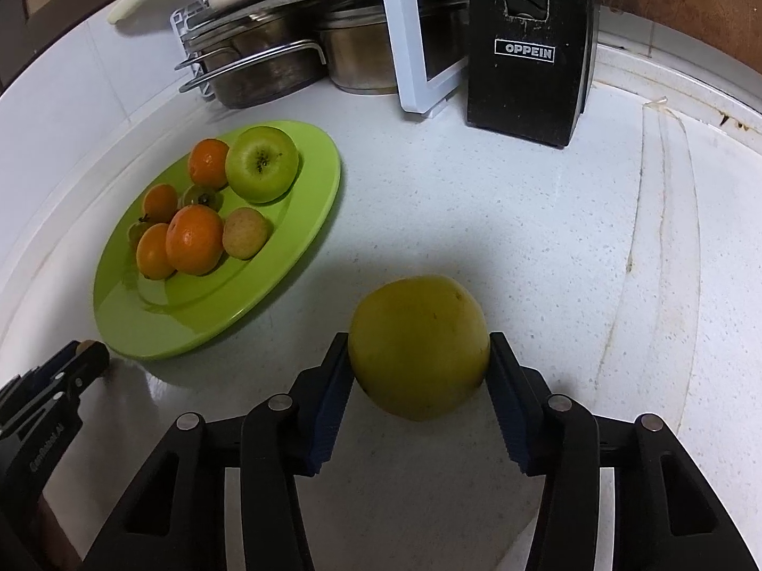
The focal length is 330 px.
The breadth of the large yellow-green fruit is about 4.5 centimeters.
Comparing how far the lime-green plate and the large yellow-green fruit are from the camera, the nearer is the large yellow-green fruit.
